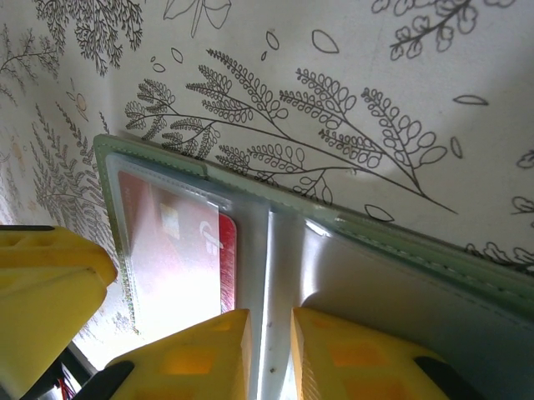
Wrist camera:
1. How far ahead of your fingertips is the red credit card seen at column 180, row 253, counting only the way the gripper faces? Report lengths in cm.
2.0 cm
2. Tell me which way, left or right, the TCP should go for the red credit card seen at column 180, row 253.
left
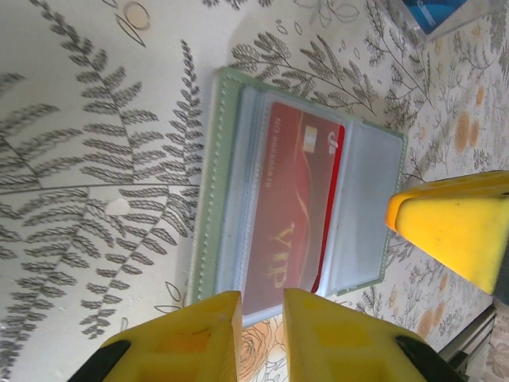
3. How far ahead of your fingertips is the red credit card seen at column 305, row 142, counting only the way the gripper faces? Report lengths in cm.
6.0 cm
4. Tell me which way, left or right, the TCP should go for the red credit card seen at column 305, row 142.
right
